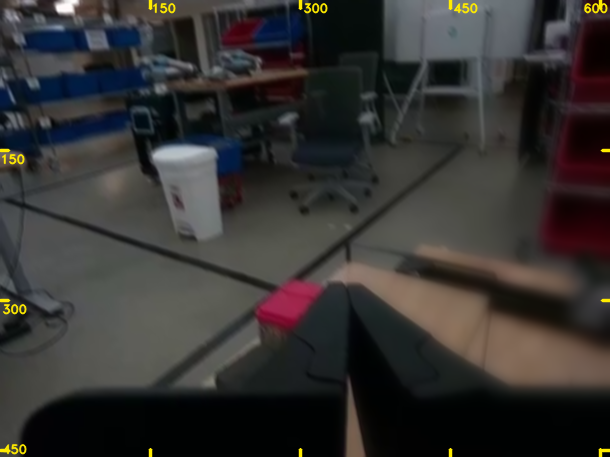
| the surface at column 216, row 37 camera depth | 5.61 m. |
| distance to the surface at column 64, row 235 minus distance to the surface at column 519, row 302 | 2.44 m. |
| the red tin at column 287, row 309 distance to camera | 0.36 m. |
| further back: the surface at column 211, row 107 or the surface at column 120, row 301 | The surface at column 211, row 107. |
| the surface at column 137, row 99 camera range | 3.65 m. |
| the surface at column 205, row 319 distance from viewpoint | 2.02 m. |
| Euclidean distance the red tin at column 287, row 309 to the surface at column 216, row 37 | 6.00 m. |
